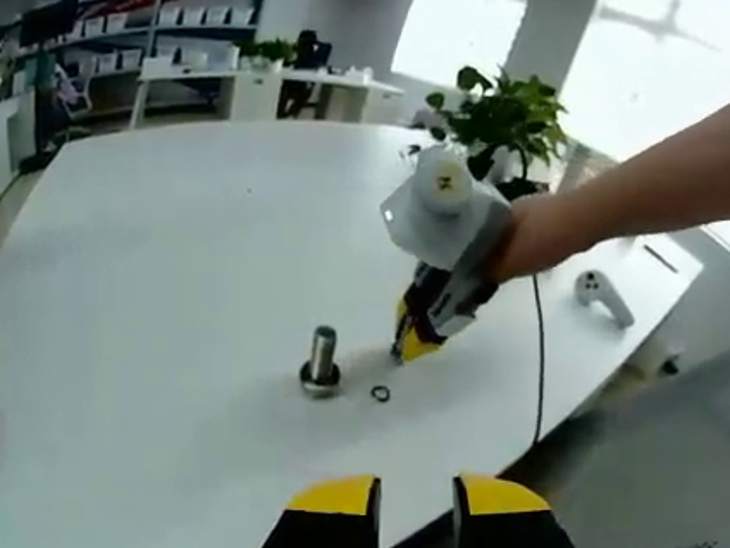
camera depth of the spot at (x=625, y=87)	78.9 inches
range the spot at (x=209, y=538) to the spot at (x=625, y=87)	126.2 inches
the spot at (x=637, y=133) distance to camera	79.7 inches
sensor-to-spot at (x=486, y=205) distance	9.0 inches
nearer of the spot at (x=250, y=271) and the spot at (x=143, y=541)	the spot at (x=143, y=541)
